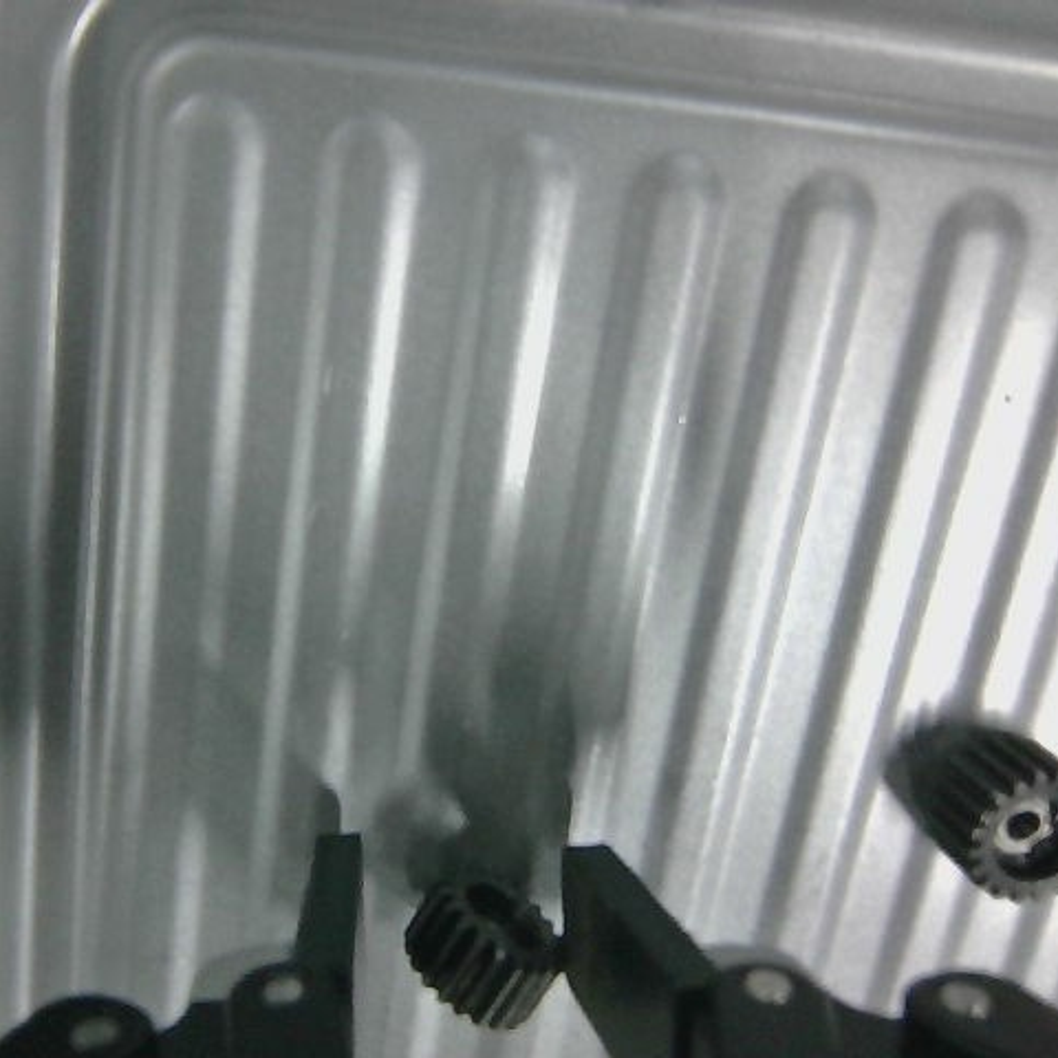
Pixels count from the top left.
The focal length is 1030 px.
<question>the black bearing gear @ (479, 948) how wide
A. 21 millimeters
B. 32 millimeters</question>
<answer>A.</answer>
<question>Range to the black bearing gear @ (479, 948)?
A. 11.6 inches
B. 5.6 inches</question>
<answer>B.</answer>
